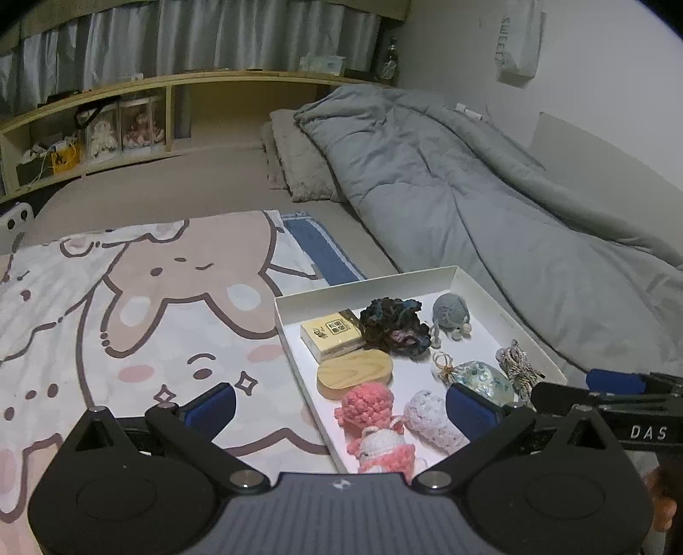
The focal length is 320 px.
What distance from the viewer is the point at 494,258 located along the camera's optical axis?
482mm

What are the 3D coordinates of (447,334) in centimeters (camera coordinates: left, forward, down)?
(-15.7, 45.4, 3.1)

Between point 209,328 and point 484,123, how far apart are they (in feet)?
3.15

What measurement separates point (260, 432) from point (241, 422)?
0.02 metres

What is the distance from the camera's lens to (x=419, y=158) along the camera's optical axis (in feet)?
2.32

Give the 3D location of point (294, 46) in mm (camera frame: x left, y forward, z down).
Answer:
(202, 1014, -1150)

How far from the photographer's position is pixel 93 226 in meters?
0.56

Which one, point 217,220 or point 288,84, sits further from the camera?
point 288,84

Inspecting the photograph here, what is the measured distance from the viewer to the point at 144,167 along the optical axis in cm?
82.9

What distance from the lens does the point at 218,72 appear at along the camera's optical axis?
0.77 meters

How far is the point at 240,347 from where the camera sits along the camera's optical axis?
0.40 metres

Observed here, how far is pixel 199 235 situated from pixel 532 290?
589 mm

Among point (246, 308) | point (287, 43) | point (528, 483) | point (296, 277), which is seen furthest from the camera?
point (287, 43)

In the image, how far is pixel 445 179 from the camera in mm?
661

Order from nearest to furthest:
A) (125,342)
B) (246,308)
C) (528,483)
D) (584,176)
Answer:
(528,483) < (125,342) < (246,308) < (584,176)

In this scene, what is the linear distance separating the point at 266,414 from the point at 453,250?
16.18 inches

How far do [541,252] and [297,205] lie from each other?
58.0 cm

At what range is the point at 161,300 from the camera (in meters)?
0.42

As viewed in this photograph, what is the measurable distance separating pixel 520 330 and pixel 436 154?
500 mm

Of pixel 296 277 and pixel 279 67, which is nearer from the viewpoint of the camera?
pixel 296 277

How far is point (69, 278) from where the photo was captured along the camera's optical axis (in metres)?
0.41

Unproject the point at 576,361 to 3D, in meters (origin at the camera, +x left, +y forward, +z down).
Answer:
(-0.320, 0.346, 0.067)

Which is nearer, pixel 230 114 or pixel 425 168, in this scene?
pixel 425 168
